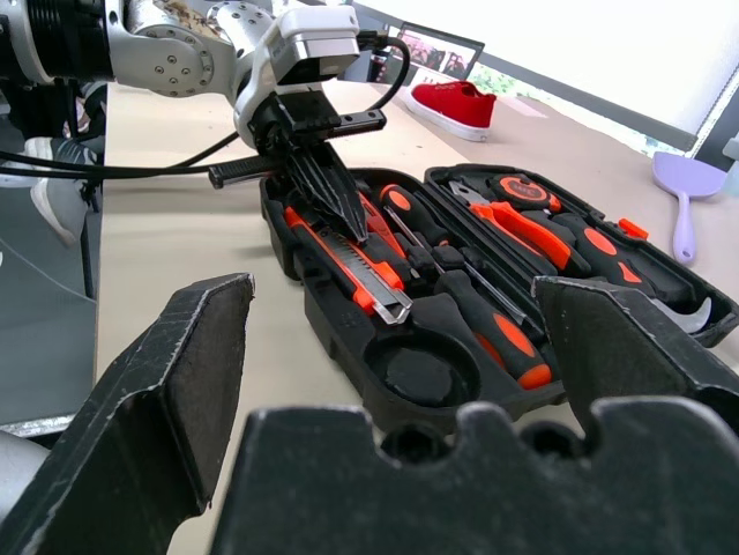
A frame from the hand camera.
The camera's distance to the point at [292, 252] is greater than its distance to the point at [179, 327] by 8.4 in.
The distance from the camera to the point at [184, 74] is 12.1 in.
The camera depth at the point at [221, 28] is 12.1 in.
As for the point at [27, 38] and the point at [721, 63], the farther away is the point at [721, 63].
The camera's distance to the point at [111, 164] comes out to 14.9 in.
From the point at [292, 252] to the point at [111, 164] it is 8.3 in.
